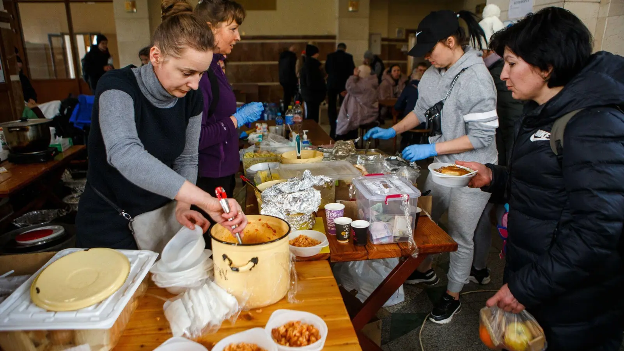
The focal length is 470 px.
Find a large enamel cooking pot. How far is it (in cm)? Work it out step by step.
Location: (254, 261)
Edges: (251, 215), (256, 307)
Apparent size = √((256 - 251)² + (307 - 215)²) = 92 px
True size ≈ 24.1 cm
Depth = focal length · true size / apparent size = 470 · 24.1 / 92 = 123.1 cm
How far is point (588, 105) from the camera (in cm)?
125.0
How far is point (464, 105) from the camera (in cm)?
215.8
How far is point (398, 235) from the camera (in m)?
1.673
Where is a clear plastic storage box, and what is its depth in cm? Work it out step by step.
Location: (323, 170)
Edges: (278, 170), (360, 175)
Apparent size = √((360 - 278)² + (175 - 170)²) = 82 px
True size ≈ 37.6 cm
Depth = focal length · true size / apparent size = 470 · 37.6 / 82 = 215.5 cm
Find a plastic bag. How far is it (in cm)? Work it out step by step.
Location: (201, 310)
Edges: (167, 319), (243, 304)
Apparent size = √((243 - 167)² + (319 - 304)²) = 77 px
True size ≈ 19.6 cm
Depth = focal length · true size / apparent size = 470 · 19.6 / 77 = 119.6 cm
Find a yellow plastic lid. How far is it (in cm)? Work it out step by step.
Location: (80, 280)
Edges: (31, 297), (129, 261)
Apparent size = √((129 - 31)² + (297 - 261)²) = 104 px
True size ≈ 25.0 cm
Depth = focal length · true size / apparent size = 470 · 25.0 / 104 = 113.0 cm
